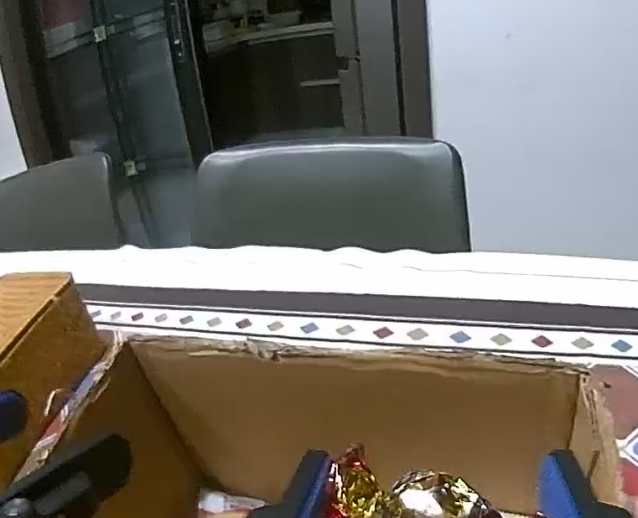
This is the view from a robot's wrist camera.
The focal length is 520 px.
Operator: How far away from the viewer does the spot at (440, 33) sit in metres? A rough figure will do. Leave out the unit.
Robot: 1.12
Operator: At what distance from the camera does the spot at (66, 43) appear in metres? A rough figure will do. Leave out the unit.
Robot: 1.61
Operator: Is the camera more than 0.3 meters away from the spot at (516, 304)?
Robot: Yes.
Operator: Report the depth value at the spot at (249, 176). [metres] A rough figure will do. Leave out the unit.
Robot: 0.67
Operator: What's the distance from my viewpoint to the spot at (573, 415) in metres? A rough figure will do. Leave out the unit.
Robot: 0.20
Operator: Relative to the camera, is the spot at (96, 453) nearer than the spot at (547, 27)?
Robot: Yes.
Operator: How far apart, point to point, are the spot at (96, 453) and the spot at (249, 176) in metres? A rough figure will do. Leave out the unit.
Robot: 0.57
